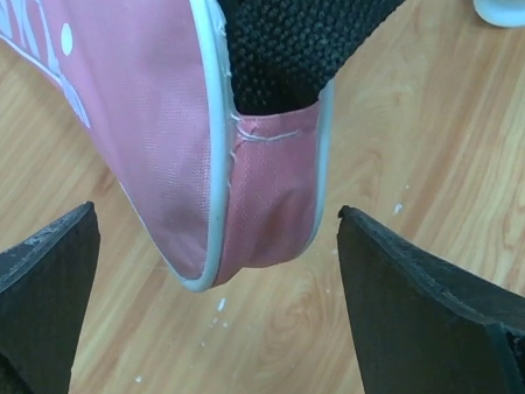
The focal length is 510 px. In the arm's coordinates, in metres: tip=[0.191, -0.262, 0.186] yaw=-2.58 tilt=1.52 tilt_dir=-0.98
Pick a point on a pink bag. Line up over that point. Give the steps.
Pink bag: at (219, 46)
Where the gripper would land: (219, 217)
Gap right in the picture ≈ 0.019 m
Gap up in the picture ≈ 0.024 m
Picture right, in the arm's axes = (cos(yaw), sin(yaw)) = (cos(-2.58), sin(-2.58)) = (-0.846, -0.533)
Picture up, in the arm's axes = (-sin(yaw), cos(yaw)) = (0.533, -0.846)
Move = gap right · picture right + gap up · picture up = 0.019 · (-0.846, -0.533) + 0.024 · (0.533, -0.846) = (-0.003, -0.030) m
Target = tip + move = (0.191, -0.262) + (-0.003, -0.030) = (0.188, -0.292) m
Length of the move = √((-0.003)² + (-0.030)²) = 0.030 m
Lined up already (within 0.02 m)? 0.030 ≥ 0.02, so no
